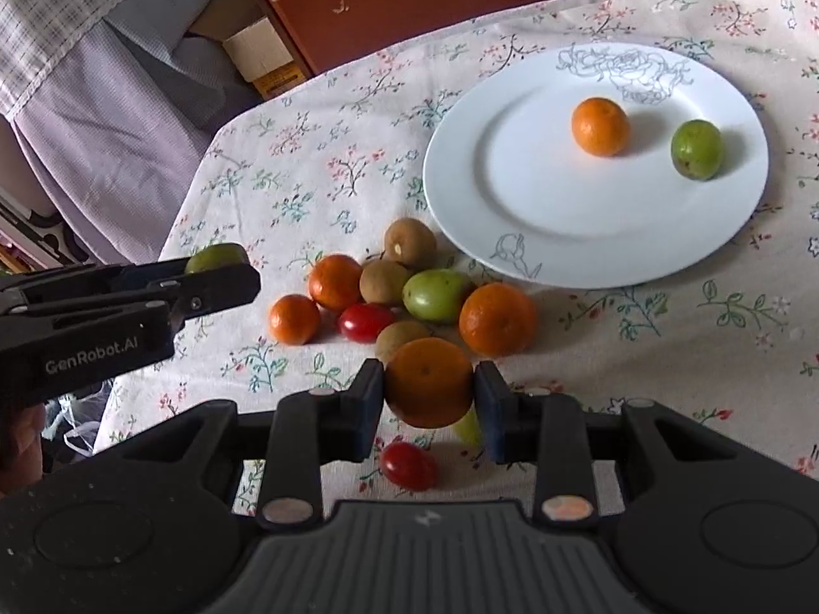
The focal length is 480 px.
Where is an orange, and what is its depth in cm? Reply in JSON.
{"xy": [427, 381], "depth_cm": 13.2}
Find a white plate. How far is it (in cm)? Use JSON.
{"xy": [544, 212], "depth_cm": 24.4}
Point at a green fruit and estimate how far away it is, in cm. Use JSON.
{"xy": [696, 145], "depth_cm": 20.2}
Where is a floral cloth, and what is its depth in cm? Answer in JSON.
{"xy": [800, 341], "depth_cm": 15.4}
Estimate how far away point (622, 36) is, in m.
0.32
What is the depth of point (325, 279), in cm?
25.0
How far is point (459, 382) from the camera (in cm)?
13.3
